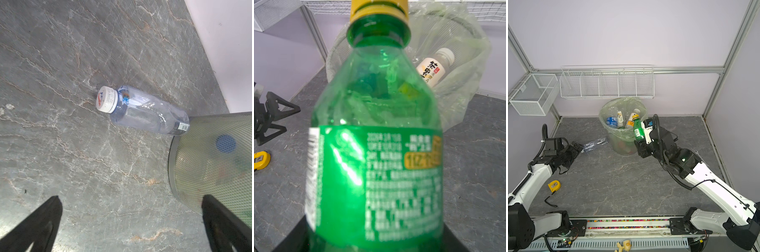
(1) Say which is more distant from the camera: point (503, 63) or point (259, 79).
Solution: point (259, 79)
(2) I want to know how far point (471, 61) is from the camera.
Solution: 17.7 centimeters
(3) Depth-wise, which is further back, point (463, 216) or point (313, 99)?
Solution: point (313, 99)
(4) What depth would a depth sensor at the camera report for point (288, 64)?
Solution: 63.3 centimeters
